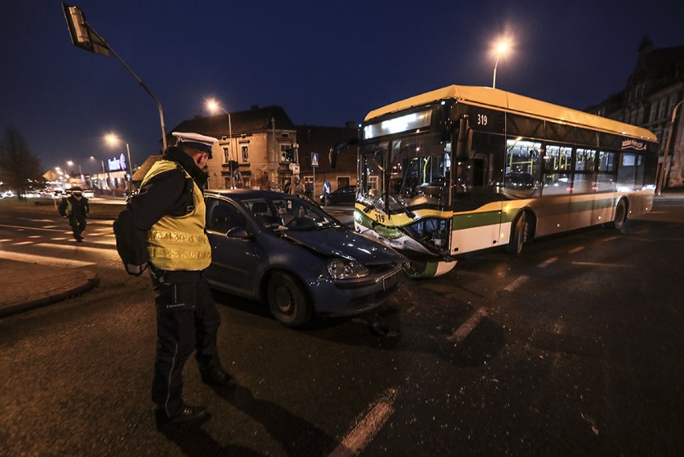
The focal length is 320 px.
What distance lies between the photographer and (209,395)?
2691 mm

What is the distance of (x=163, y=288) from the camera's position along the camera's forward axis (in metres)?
2.33

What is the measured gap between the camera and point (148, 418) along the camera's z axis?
8.02 feet

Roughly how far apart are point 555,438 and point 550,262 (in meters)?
5.59

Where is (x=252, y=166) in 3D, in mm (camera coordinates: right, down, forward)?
(-10412, -7191, 37406)

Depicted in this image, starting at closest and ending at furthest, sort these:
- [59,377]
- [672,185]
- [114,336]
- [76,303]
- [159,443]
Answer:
1. [159,443]
2. [59,377]
3. [114,336]
4. [76,303]
5. [672,185]

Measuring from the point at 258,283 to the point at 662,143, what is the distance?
5600cm

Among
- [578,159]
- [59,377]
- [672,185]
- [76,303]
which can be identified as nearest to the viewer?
[59,377]

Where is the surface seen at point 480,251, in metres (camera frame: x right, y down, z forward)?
(3.50, 0.59, 8.13)

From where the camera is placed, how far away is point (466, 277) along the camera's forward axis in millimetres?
5910

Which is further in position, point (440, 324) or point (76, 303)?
point (76, 303)

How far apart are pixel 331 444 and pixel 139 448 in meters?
1.28

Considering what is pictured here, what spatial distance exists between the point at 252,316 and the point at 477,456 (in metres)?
3.03

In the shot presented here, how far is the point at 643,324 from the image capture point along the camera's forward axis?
394 centimetres

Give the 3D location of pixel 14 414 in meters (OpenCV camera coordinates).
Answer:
(-2.54, 1.44, 2.49)

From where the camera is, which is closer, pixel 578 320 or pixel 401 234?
pixel 578 320

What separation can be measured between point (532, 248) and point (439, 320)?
5548 mm

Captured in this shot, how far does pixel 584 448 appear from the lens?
7.01 ft

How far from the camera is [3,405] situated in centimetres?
259

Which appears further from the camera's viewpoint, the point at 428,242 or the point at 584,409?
the point at 428,242

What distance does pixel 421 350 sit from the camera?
3.38 meters

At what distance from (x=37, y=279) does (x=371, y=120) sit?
278 inches

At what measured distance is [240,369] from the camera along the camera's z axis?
10.1 ft
